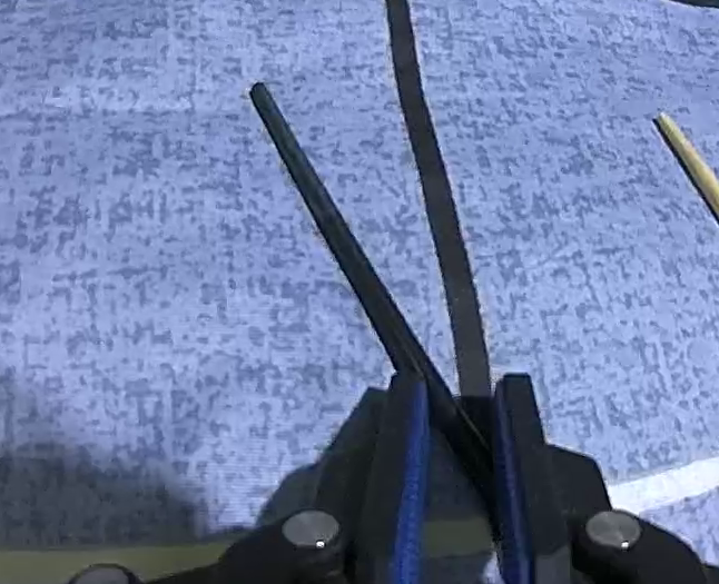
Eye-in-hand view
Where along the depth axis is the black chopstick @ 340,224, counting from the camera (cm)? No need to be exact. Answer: Approximately 14 cm.
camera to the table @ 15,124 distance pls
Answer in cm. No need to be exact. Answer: Approximately 14 cm.
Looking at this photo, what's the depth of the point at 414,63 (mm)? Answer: Approximately 167 mm.
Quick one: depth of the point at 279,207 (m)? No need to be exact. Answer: Approximately 0.14 m.
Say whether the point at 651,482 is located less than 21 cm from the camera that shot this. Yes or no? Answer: Yes.
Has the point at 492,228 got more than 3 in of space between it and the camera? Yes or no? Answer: Yes.
